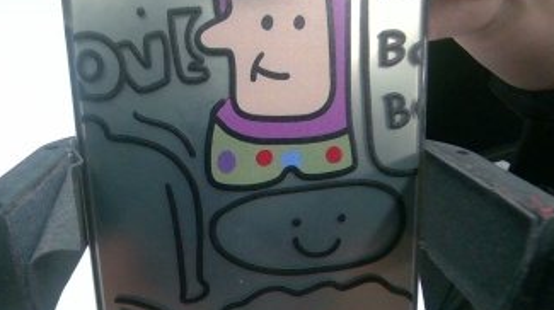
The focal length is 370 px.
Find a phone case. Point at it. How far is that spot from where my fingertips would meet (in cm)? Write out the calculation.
Where the fingertips would meet: pixel (250, 164), depth: about 10.8 cm
Phone case: pixel (248, 82), depth: about 7.5 cm
Forward = object depth - fingertip depth = 7.5 - 10.8 = -3.3 cm
Right of the fingertips: about -0.2 cm
Down from the fingertips: about -1.5 cm
Distance = sqrt(forward^2 + right^2 + down^2) = sqrt((-3.3)^2 + (-0.2)^2 + (-1.5)^2) = 3.6 cm
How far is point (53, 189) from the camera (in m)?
0.073
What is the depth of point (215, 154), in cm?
7.7
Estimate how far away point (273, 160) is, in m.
0.078
